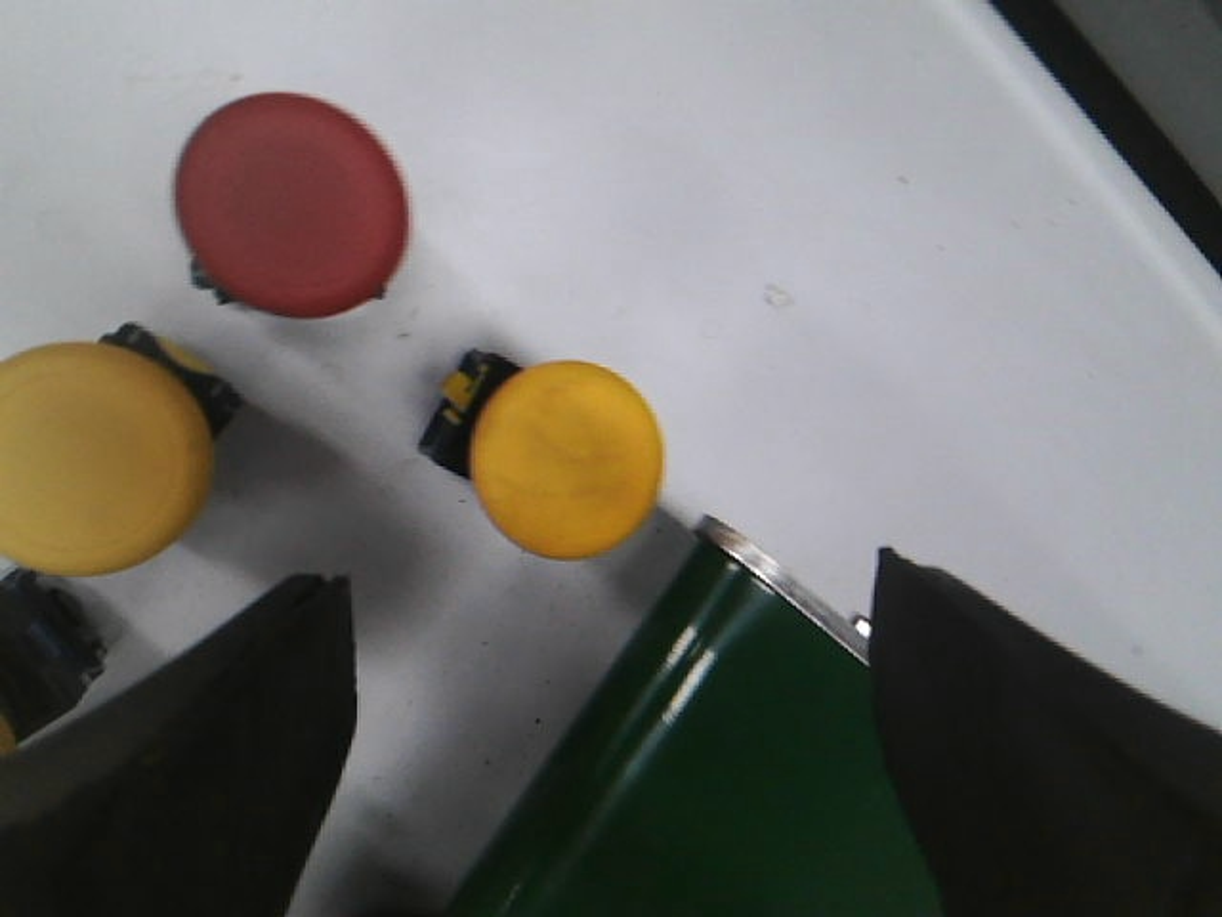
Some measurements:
Q1. If someone pokes the right side of the yellow button @ (566, 444) from the camera's perspective, does it slide farther or closer with respect to the red button @ (291, 199)?
A1. closer

Q2. If the red button @ (291, 199) and the yellow button @ (566, 444) swapped places, which one would move leftward in the picture, the yellow button @ (566, 444) or the red button @ (291, 199)?
A2. the yellow button

